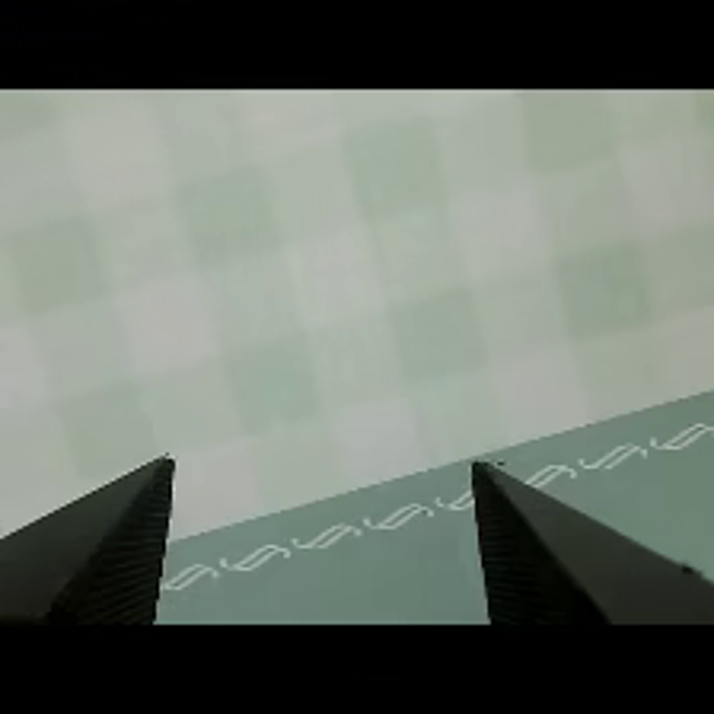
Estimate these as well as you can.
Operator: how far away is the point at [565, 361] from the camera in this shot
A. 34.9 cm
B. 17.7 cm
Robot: A.
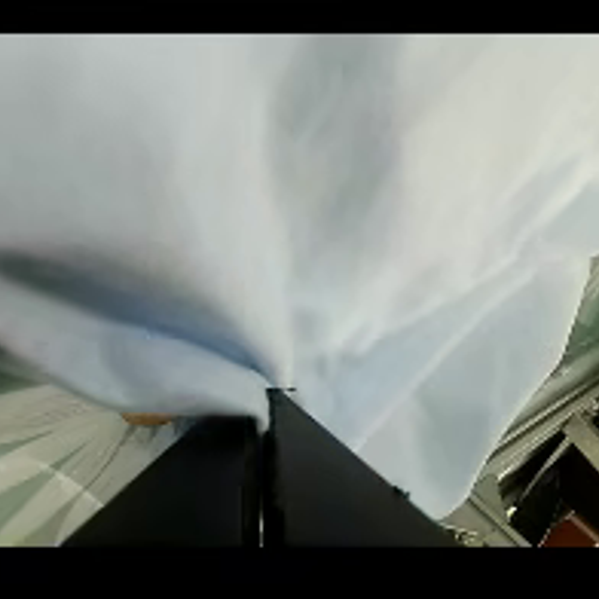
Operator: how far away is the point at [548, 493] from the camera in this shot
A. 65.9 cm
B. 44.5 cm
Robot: A.
